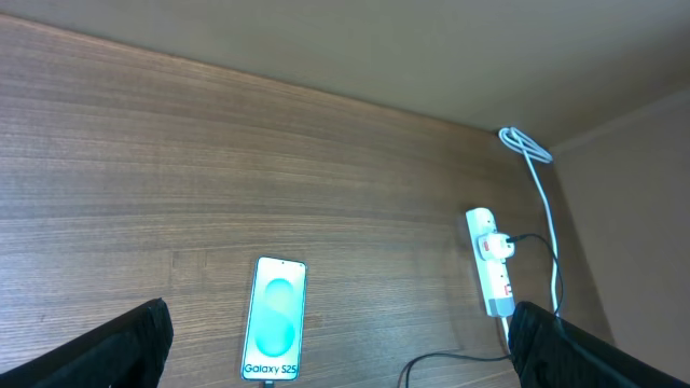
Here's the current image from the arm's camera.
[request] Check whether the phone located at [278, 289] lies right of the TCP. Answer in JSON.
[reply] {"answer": false}
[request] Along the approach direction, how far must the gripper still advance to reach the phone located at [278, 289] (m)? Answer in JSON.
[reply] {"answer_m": 0.281}
